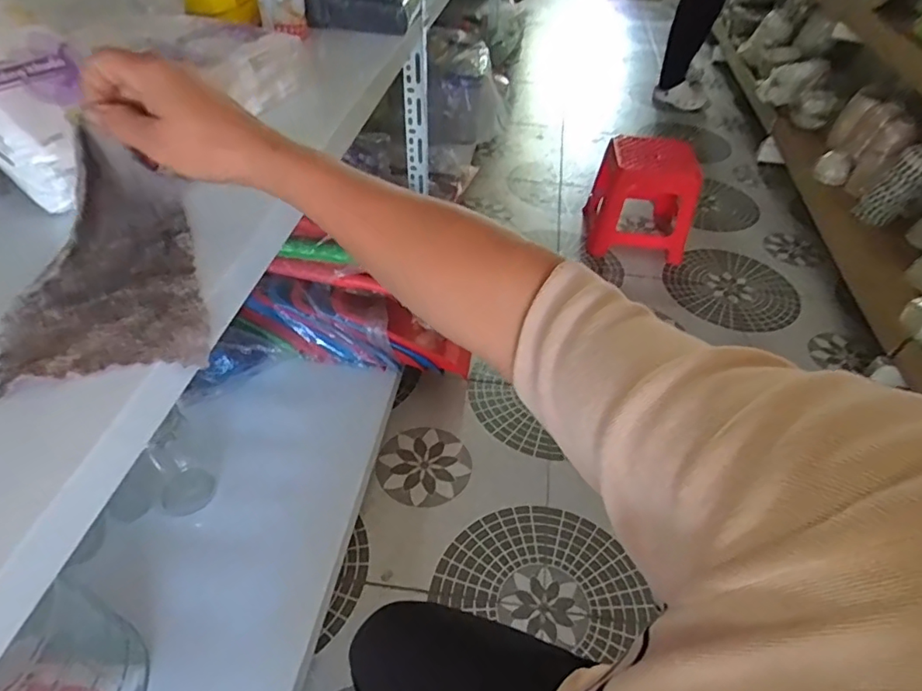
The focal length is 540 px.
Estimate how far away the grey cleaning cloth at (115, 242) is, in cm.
36.7
